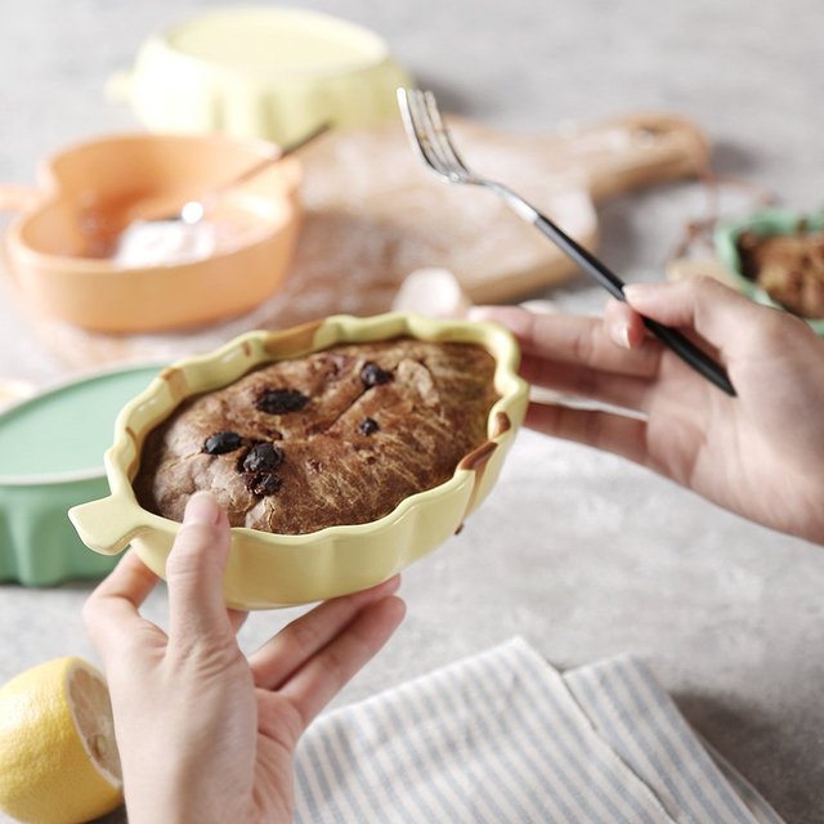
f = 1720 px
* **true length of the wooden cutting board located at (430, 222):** 16 in.
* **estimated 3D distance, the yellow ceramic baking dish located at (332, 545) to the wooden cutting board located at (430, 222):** 18 in.
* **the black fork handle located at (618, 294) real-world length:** 4 in.
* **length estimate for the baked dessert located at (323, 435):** 6 in.
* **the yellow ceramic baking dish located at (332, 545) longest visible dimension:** 7 in.
